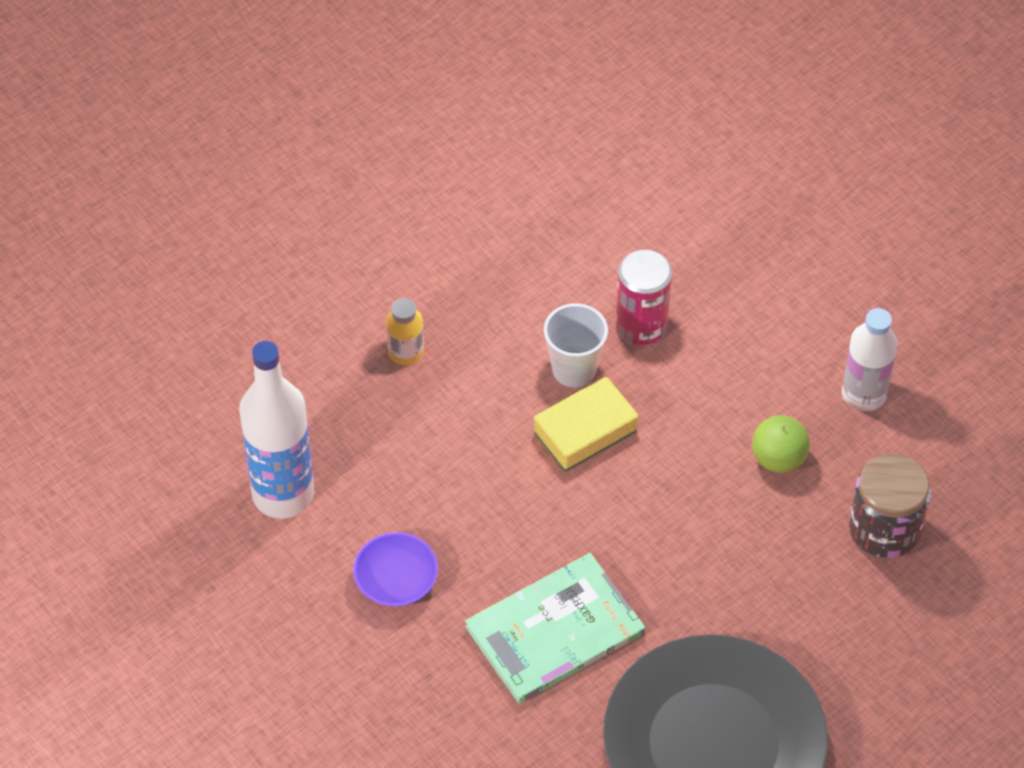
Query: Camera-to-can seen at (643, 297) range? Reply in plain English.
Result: Around 11.0 feet.
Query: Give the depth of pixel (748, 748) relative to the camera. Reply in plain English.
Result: It's 10.3 feet away.
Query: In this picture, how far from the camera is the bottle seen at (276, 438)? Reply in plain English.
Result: It's roughly 10.4 feet from the lens.
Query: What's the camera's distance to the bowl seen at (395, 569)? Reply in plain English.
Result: The bowl seen at (395, 569) sits about 10.7 feet away.
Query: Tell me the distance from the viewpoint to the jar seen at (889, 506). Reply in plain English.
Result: About 10.5 feet.
